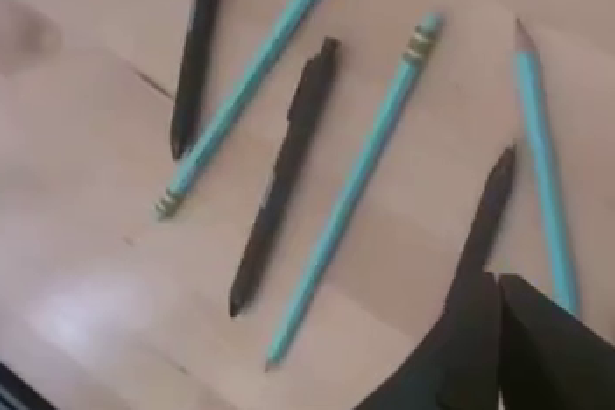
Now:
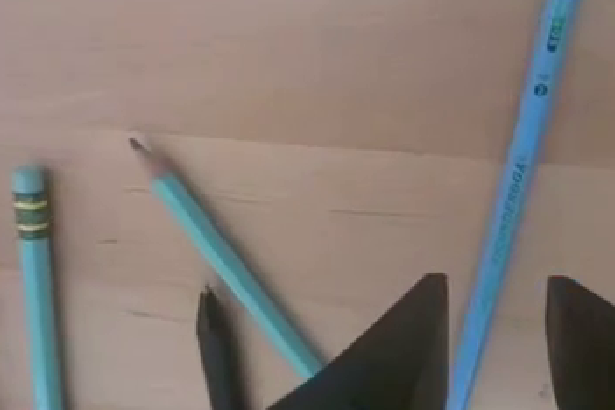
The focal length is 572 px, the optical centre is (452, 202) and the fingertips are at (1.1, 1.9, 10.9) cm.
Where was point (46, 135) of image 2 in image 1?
out of view
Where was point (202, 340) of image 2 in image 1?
[489, 182]
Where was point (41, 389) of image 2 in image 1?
[351, 180]
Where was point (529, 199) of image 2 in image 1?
out of view
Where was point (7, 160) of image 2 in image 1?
[422, 3]
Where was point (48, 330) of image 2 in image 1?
[383, 133]
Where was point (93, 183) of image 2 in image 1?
[471, 39]
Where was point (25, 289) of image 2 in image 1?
[385, 98]
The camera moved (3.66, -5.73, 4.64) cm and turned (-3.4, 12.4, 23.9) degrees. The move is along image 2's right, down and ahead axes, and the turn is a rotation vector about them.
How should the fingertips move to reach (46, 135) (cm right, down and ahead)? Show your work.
In image 1: out of view, so can't triangulate
Depth by eye: about 15.9 cm
Right of the camera = (x - centre x) * depth / focal length = (46 - 452) * 15.9 / 572 = -11.3 cm
Down from the camera = (y - centre y) * depth / focal length = (135 - 202) * 15.9 / 572 = -1.9 cm
From the fingertips = (right, down, depth) - fingertips = (-11.3, -1.9, 15.9) - (1.1, 1.9, 10.9) = (-12.4, -3.8, 5.0) cm
If I closed now, would that point be between the fingertips? no
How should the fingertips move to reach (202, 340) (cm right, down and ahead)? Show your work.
In image 1: (489, 182)
Lens distortion: small
Corrected for the turn = (489, 182) rotated by (3.4, -12.4, -23.9) degrees = (349, 161)
Disparity in y = 161 - 340 = -179 px
Pixels from centre = 161 - 202 = -41 px
Depth = (focal length * move down - pixels from centre * move ahead) / disparity = (572 * (-5.73) - (-41) * 4.64) / (-179) = (-3277.56 - (-190.24)) / (-179) = -3087.32 / (-179) = 17.2 cm
Right of the camera = (x - centre x) * depth / focal length = (202 - 452) * 17.2 / 572 = -7.5 cm
Down from the camera = (y - centre y) * depth / focal length = (340 - 202) * 17.2 / 572 = 4.1 cm
From the fingertips = (right, down, depth) - fingertips = (-7.5, 4.1, 17.2) - (1.1, 1.9, 10.9) = (-8.6, 2.2, 6.3) cm
If I closed now, would that point be between the fingertips? no
